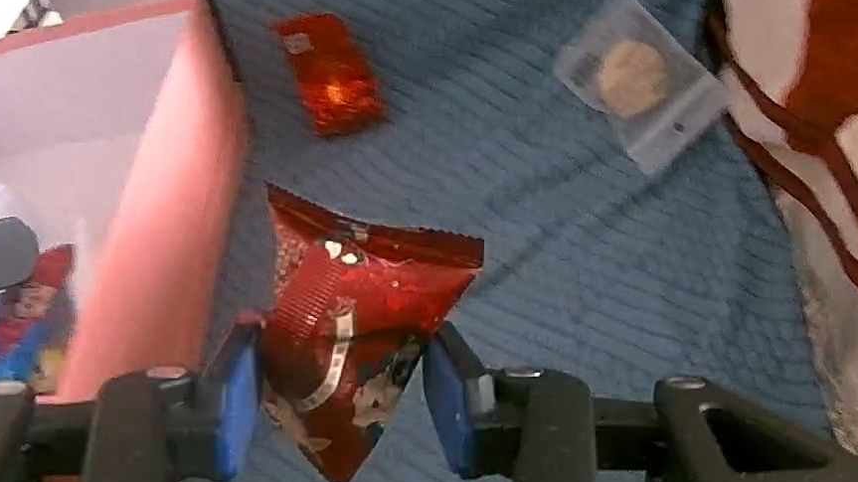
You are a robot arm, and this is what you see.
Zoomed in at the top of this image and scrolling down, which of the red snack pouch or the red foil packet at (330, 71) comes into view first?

The red foil packet.

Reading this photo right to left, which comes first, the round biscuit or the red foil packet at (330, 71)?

The round biscuit.

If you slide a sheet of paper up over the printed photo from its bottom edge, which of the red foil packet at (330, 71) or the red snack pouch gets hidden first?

The red snack pouch.

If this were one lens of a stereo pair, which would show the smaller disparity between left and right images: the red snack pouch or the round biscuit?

The round biscuit.

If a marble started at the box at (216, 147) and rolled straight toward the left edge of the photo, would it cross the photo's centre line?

No.

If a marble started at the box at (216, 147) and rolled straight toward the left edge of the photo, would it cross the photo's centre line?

No.

